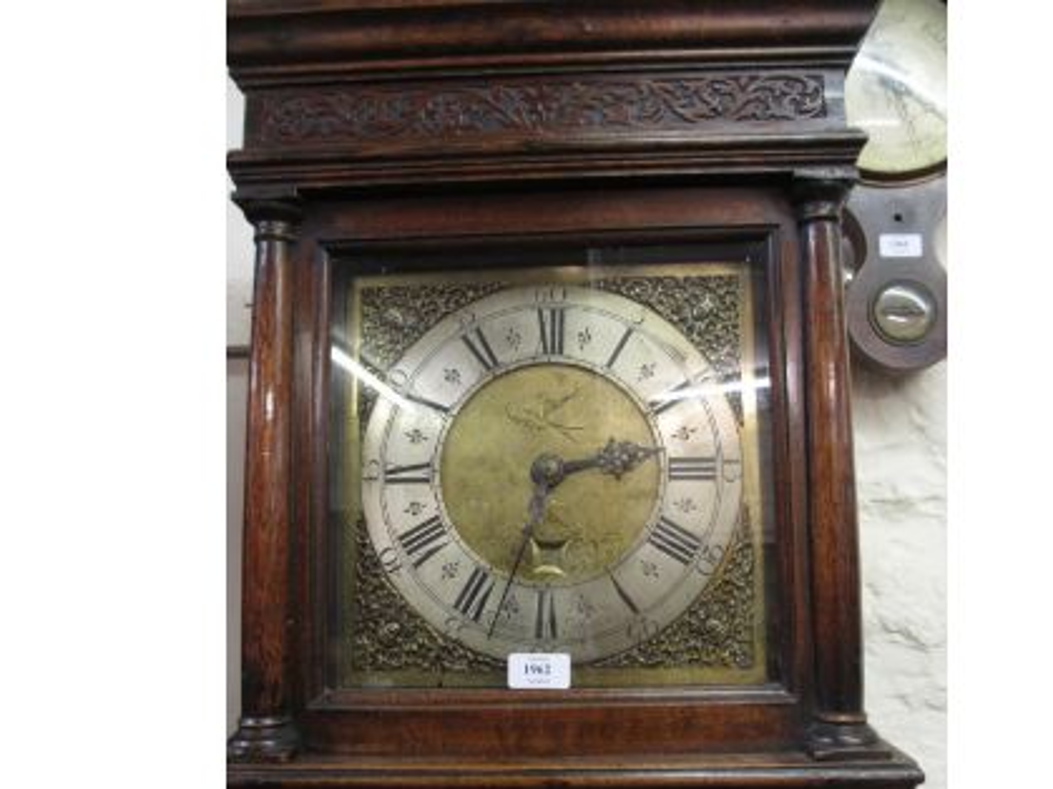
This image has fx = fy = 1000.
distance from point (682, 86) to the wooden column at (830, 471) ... 28.3 cm
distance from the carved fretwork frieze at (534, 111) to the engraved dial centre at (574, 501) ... 27.1 cm
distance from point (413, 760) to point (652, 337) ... 33.1 cm
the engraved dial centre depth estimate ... 69.5 cm
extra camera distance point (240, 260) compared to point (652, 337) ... 24.6 cm
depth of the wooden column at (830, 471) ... 66.3 cm
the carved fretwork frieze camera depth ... 69.0 cm
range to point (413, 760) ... 66.1 cm
